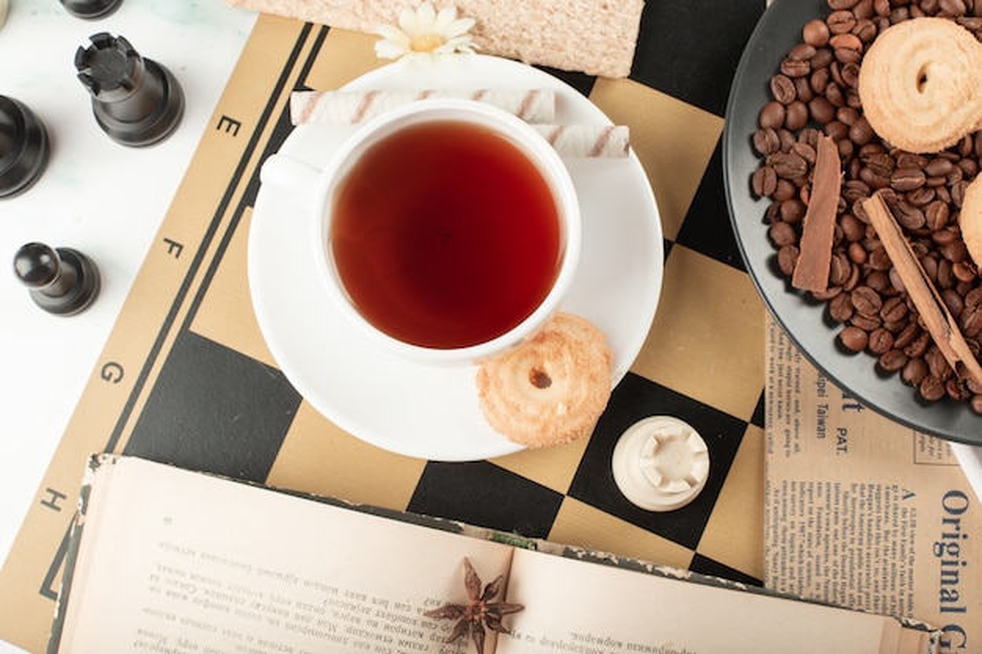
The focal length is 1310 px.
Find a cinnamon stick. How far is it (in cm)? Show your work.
Position in the image: (819, 220)
Opposite edges: (810, 289), (830, 137)
Span in pixels = √((830 − 810)² + (289 − 137)²) = 153 px
Physical span ≈ 5.5 cm
Depth = focal length × physical span ÷ span in pixels = 1310 × 5.5 ÷ 153 = 47.1 cm
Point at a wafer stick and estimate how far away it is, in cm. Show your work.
Position in the image: (391, 99)
Opposite edges: (290, 105), (554, 99)
Span in pixels = √((554 − 290)² + (105 − 99)²) = 264 px
Physical span ≈ 9.4 cm
Depth = focal length × physical span ÷ span in pixels = 1310 × 9.4 ÷ 264 = 46.6 cm
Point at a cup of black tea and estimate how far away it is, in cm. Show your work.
Position in the image: (441, 228)
Opposite edges: (262, 174), (573, 272)
Span in pixels = √((573 − 262)² + (272 − 174)²) = 326 px
Physical span ≈ 11.5 cm
Depth = focal length × physical span ÷ span in pixels = 1310 × 11.5 ÷ 326 = 46.2 cm
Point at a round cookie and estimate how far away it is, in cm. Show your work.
Position in the image: (548, 385)
Opposite edges: (493, 427), (606, 339)
Span in pixels = √((606 − 493)² + (427 − 339)²) = 143 px
Physical span ≈ 5.1 cm
Depth = focal length × physical span ÷ span in pixels = 1310 × 5.1 ÷ 143 = 46.7 cm
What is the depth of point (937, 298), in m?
0.47
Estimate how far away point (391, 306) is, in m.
0.46
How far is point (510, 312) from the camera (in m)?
0.46
